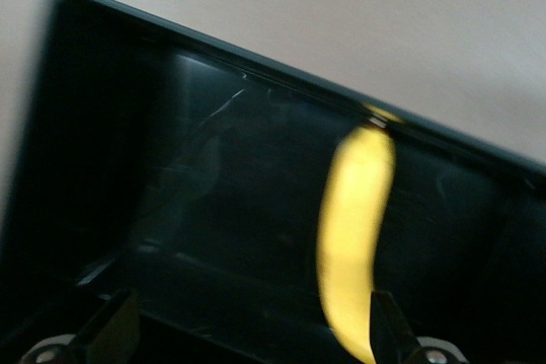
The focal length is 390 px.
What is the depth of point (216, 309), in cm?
32.2
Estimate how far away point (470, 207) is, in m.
0.28
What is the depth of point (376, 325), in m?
0.14
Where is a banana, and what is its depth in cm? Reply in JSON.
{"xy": [362, 169], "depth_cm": 24.9}
